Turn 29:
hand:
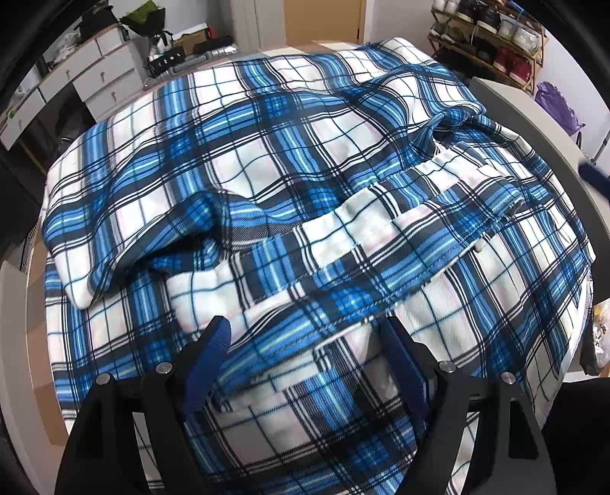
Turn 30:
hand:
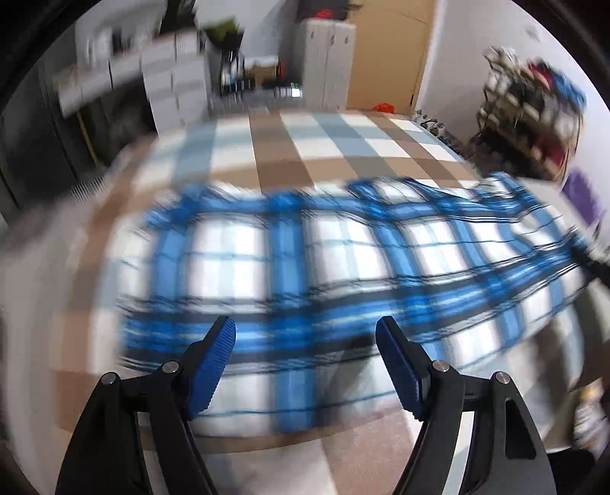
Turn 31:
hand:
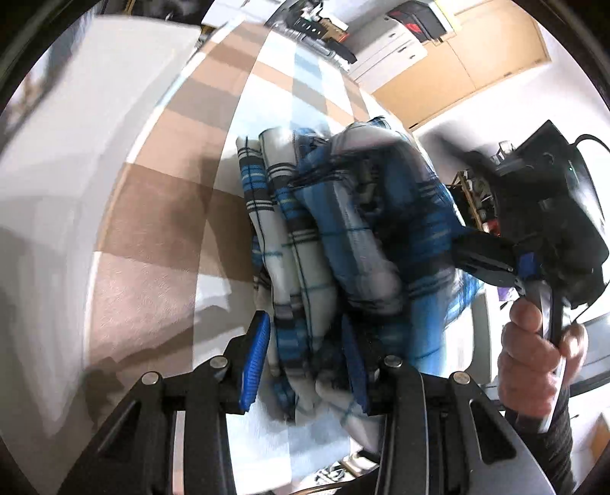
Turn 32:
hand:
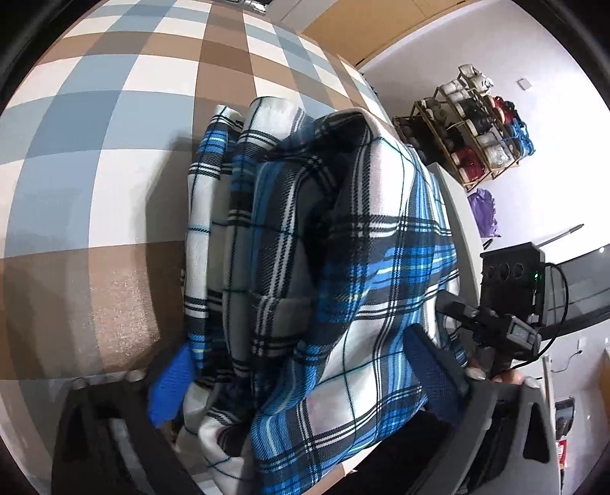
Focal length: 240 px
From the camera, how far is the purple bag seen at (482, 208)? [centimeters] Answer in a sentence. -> Measured from the camera, the purple bag seen at (482, 208) is 98.8 centimeters away.
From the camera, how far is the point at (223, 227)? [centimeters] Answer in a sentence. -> The camera sees the point at (223, 227) at a depth of 9.2 centimeters.
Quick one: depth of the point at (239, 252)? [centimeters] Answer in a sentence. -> The point at (239, 252) lies at roughly 8.8 centimeters from the camera.
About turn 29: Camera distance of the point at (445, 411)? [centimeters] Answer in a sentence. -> The distance between the lens and the point at (445, 411) is 4.9 centimeters.
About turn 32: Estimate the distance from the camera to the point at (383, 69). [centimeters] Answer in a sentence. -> The picture puts the point at (383, 69) at a depth of 144.3 centimeters.
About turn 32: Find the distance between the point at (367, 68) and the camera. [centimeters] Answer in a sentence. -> The depth at the point at (367, 68) is 154.6 centimeters.
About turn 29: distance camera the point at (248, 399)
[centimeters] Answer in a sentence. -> The point at (248, 399) lies at roughly 10.6 centimeters from the camera.
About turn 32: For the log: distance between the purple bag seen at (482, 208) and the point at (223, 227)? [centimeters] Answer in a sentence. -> Taking depth into account, the purple bag seen at (482, 208) and the point at (223, 227) are 137.8 centimeters apart.
